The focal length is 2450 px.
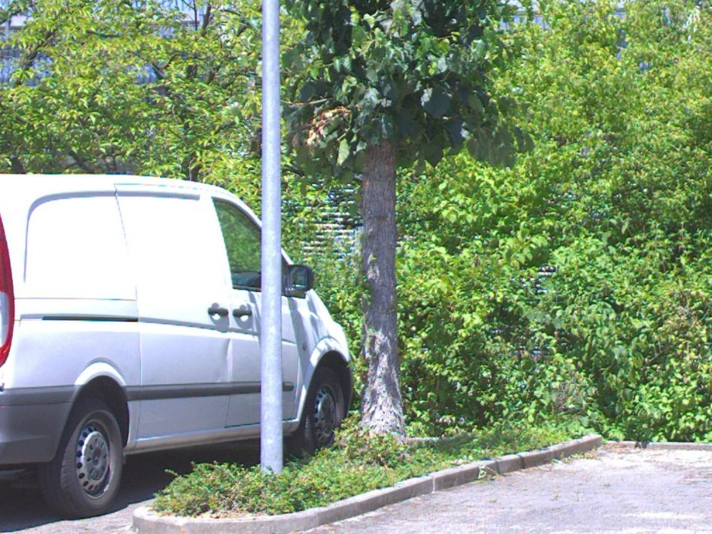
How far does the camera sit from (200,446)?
47.9 feet

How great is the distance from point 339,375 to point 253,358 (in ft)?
4.55

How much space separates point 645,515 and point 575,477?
197 centimetres

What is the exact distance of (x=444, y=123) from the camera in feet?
47.3

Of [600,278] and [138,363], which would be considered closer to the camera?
[138,363]

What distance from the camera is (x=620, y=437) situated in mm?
16520

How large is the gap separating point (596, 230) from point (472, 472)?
16.1 feet

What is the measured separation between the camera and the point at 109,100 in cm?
2175

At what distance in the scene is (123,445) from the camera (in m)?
13.5

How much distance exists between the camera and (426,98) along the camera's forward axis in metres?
14.1

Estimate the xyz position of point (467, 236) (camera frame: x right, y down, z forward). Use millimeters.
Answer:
(887, -241, 19496)

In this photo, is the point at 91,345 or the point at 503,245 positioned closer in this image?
the point at 91,345

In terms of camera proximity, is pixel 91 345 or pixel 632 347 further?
pixel 632 347

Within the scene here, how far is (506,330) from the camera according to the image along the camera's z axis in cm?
1735

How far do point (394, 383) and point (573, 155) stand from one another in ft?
13.8

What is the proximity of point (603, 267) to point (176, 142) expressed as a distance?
885 centimetres

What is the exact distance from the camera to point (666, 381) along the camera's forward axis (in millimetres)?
17085

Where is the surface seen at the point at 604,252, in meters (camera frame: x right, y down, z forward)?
(1.85, -0.11, 18.20)

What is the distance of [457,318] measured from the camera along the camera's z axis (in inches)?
685

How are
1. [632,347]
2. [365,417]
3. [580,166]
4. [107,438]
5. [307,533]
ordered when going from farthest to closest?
1. [580,166]
2. [632,347]
3. [365,417]
4. [107,438]
5. [307,533]

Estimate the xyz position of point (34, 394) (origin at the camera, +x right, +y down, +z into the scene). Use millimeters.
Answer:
(-1659, 656, 12726)

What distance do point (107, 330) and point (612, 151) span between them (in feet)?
21.5

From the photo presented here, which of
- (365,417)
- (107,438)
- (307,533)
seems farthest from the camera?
(365,417)
